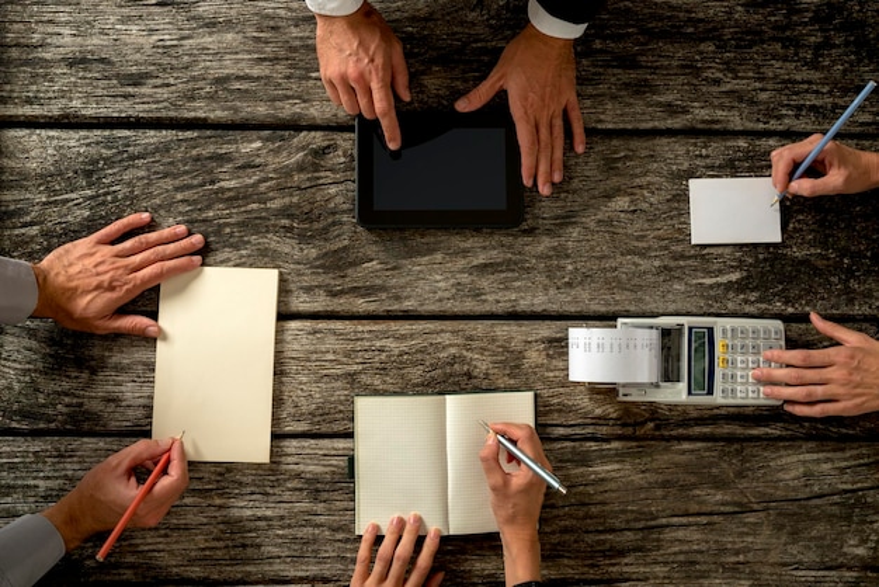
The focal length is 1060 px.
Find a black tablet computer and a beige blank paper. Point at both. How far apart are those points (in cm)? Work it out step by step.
Black tablet computer: pixel (440, 173), depth ≈ 116.5 cm
Beige blank paper: pixel (216, 363), depth ≈ 114.8 cm
Offset in the image plane ≈ 31.9 cm
Depth offset = 116.5 − 114.8 = 1.7 cm
Total distance = √(offset in the image plane² + depth offset²) = √(31.9² + 1.7²) = 31.9 cm
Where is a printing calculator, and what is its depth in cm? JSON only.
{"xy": [706, 360], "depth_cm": 115.0}
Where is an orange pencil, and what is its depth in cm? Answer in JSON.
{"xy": [136, 502], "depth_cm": 109.0}
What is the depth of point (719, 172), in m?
1.20
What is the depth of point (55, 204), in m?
1.17
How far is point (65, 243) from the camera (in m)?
1.17
